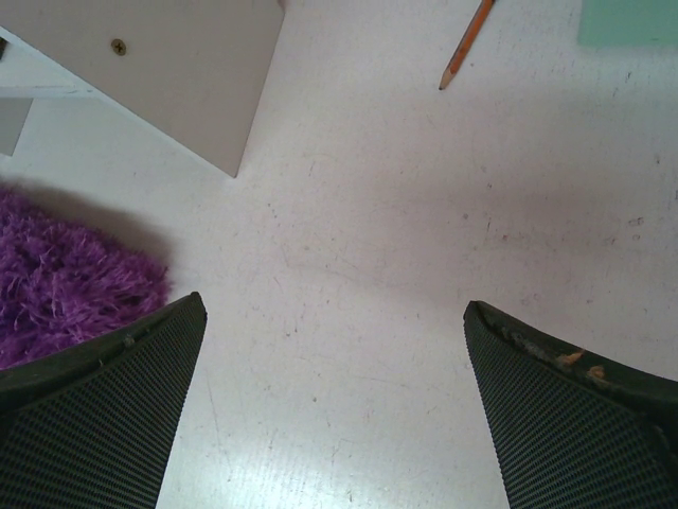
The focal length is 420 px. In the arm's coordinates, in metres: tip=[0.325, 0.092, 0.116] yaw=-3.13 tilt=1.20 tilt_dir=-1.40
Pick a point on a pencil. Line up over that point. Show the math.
Pencil: pixel (481, 15)
Spot straight below the gripper: (406, 338)
Error right in the image ~ 0.060 m
Error up in the image ~ 0.200 m
Image right, in the arm's axes = (cos(yaw), sin(yaw)) = (cos(-3.13), sin(-3.13)) = (-1.000, -0.012)
Image up, in the arm's axes = (-sin(yaw), cos(yaw)) = (0.012, -1.000)
Move = error right * image right + error up * image up = 0.060 * (-1.000, -0.012) + 0.200 * (0.012, -1.000) = (-0.058, -0.201) m
Target = tip + move = (0.325, 0.092) + (-0.058, -0.201) = (0.267, -0.109) m
Length of the move = sqrt((-0.058)**2 + (-0.201)**2) = 0.209 m
Lined up before moving (within 0.02 m)? 0.209 >= 0.02, so no
